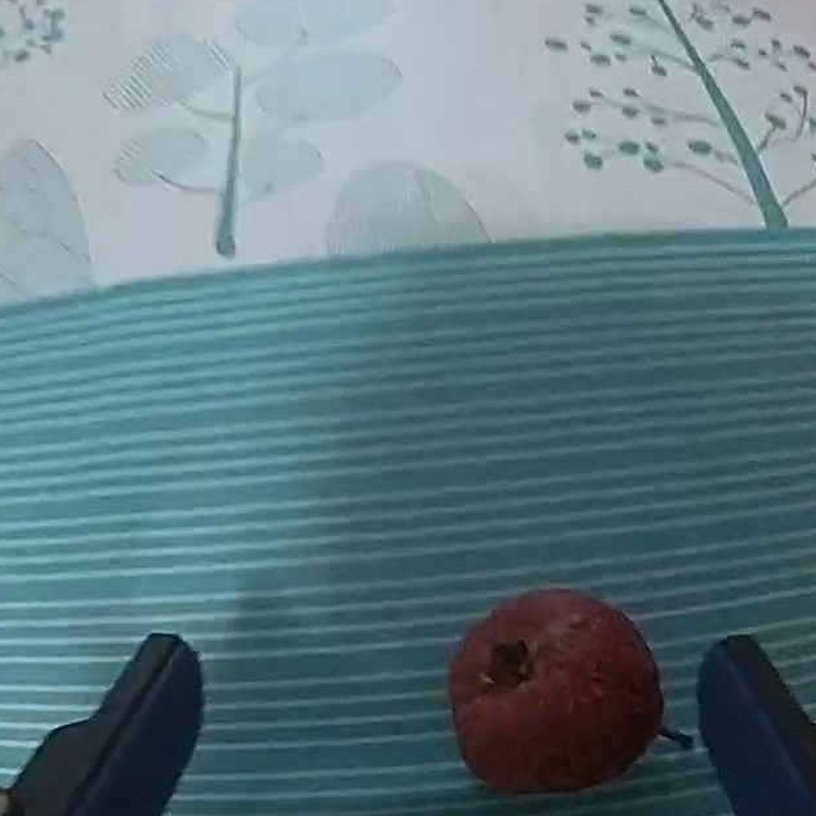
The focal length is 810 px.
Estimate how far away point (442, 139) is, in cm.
18.4
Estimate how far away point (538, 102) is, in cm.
18.9
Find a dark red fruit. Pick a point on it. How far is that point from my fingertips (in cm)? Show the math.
Where the fingertips would meet: pixel (437, 648), depth ≈ 13.1 cm
Dark red fruit: pixel (557, 688), depth ≈ 10.9 cm
Ahead = object depth - fingertip depth = 10.9 - 13.1 = -2.2 cm
Right of the fingertips ≈ 1.7 cm
Down from the fingertips ≈ 0.0 cm
Distance = √(ahead² + right² + down²) = √((-2.2)² + 1.7² + 0.0²) = 2.8 cm
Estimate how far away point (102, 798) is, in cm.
7.5
